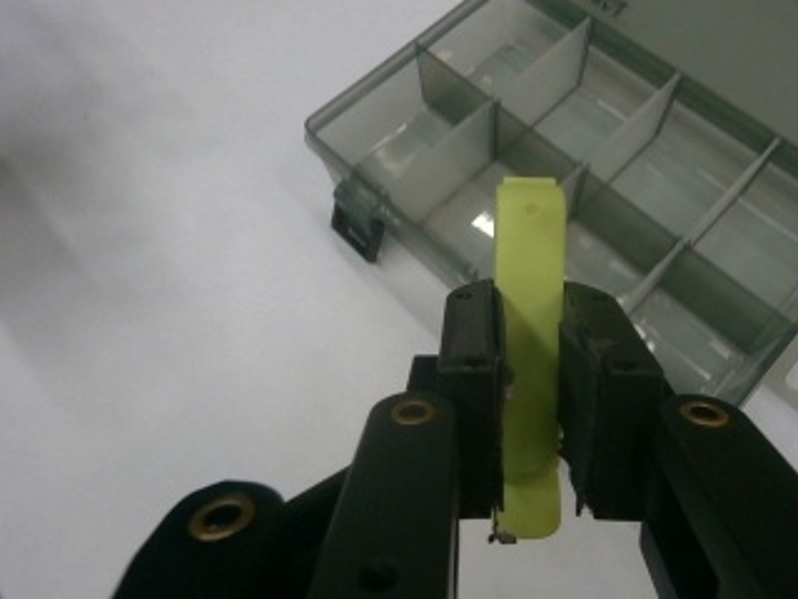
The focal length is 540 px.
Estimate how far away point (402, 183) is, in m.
0.212
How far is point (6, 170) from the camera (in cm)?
27.0
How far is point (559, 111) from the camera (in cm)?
26.8
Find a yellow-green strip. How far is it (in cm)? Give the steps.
Position in the image: (527, 310)
Opposite edges: (529, 178), (529, 537)
Span in pixels = 537 - 178 = 359 px
Actual span ~ 6.3 cm
Depth = focal length * actual span / span in pixels = 540 * 6.3 / 359 = 9.5 cm
